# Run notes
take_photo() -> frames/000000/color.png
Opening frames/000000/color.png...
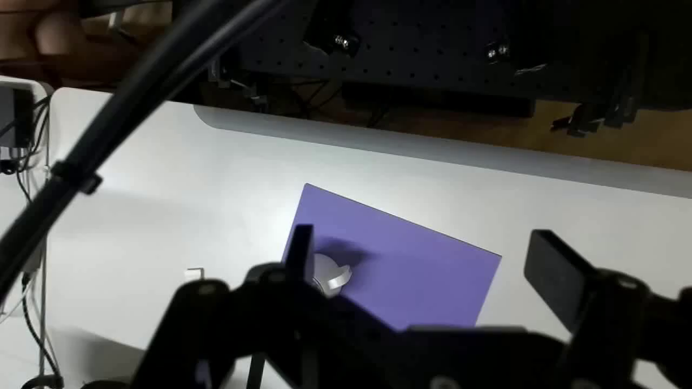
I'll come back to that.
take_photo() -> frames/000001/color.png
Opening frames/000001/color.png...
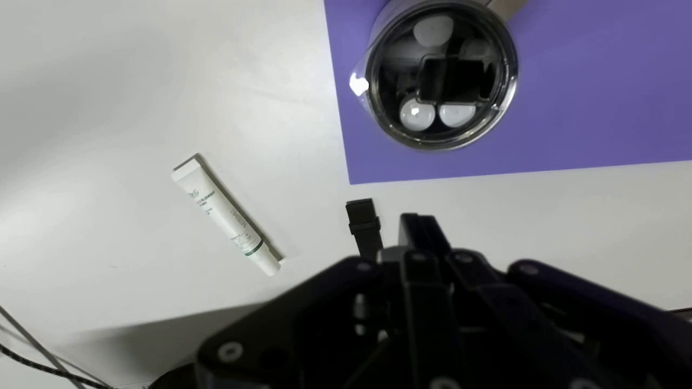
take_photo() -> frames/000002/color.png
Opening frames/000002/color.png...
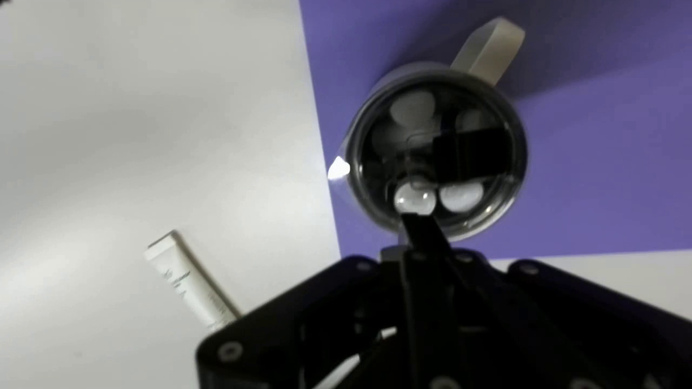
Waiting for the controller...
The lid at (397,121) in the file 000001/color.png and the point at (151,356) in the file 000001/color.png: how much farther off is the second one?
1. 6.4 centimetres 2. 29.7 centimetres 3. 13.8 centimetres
2

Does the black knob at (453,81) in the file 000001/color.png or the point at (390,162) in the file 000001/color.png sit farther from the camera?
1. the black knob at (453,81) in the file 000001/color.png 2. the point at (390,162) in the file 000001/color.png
2

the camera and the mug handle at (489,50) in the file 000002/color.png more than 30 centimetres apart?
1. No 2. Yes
1

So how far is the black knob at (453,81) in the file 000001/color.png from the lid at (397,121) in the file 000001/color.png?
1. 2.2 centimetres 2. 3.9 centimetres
2

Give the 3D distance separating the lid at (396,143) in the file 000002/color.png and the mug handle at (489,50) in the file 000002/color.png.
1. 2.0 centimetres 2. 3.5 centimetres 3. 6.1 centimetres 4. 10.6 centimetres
3

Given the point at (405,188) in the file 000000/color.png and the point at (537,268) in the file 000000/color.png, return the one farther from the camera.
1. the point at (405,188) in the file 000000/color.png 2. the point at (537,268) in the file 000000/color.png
1

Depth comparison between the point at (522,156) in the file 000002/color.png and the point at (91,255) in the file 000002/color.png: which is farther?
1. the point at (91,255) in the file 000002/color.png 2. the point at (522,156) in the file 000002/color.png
1

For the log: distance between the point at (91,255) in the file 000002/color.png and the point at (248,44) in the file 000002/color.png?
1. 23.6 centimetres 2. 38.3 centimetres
1

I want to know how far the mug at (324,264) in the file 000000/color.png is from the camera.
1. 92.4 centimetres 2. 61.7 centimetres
2

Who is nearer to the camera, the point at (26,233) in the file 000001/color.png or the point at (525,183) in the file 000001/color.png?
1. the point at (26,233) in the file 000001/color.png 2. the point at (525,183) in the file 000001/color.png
2

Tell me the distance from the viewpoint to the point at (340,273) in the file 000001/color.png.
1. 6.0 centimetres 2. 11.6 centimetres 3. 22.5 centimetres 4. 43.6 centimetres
2

